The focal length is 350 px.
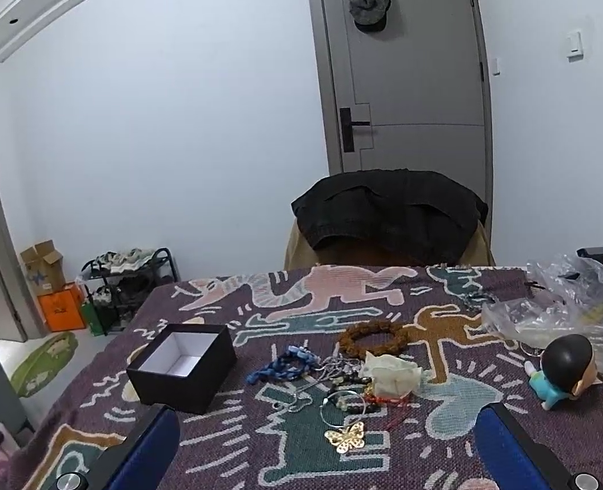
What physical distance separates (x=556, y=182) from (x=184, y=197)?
1.864 m

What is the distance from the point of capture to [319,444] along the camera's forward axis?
31.6cm

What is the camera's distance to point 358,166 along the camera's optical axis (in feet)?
5.942

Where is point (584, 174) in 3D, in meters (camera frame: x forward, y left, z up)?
(0.854, -0.893, 0.279)

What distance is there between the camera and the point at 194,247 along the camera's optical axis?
208.5cm

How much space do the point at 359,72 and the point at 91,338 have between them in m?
2.393

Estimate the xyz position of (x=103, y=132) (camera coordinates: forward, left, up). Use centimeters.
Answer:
(189.4, 123.5, 75.1)

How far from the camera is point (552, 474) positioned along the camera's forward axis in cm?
5.5

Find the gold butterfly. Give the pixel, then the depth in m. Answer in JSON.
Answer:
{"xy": [347, 435], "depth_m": 0.318}

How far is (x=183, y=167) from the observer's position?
1.928 m

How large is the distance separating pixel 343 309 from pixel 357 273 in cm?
10.6

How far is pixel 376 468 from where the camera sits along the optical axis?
0.272 metres

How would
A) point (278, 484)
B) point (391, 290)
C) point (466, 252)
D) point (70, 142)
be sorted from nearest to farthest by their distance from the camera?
point (278, 484) < point (391, 290) < point (466, 252) < point (70, 142)

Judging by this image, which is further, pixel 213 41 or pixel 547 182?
pixel 213 41

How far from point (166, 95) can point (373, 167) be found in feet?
4.035

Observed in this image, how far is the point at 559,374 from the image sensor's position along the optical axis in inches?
10.57

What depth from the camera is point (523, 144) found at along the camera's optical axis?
1290 millimetres

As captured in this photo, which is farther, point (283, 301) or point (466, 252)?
point (466, 252)
